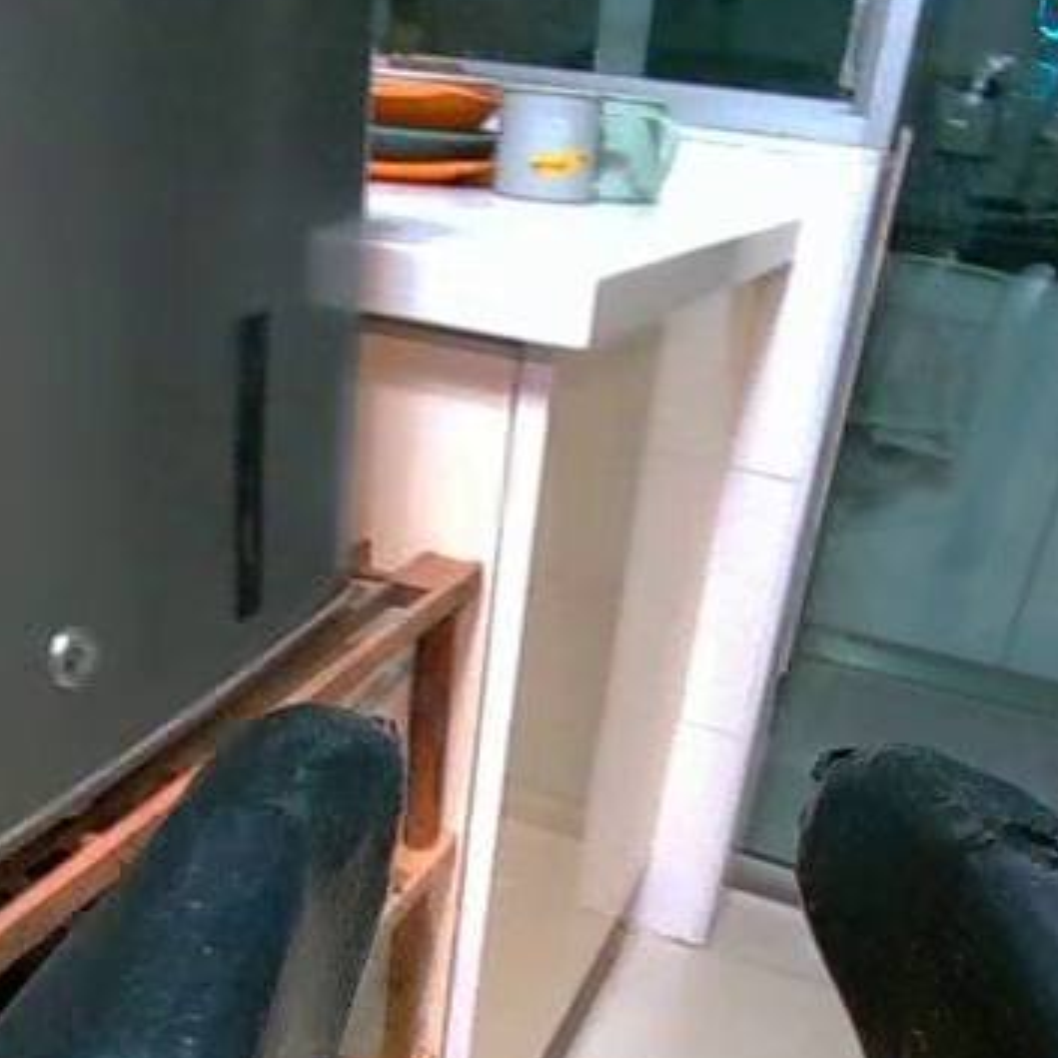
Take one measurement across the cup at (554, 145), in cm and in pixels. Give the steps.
True size ≈ 7.9 cm
Edges: (497, 139), (598, 150)
Size in the image = √((598 − 497)² + (150 − 139)²) = 102 px
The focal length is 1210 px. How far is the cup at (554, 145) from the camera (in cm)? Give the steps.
Depth = focal length × true size / size in the image = 1210 × 7.9 / 102 = 93.7 cm
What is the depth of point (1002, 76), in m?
1.039
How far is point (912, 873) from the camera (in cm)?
8.2
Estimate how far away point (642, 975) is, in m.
1.254
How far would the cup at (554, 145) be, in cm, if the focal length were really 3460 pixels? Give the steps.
Depth = focal length × true size / size in the image = 3460 × 7.9 / 102 = 268.0 cm
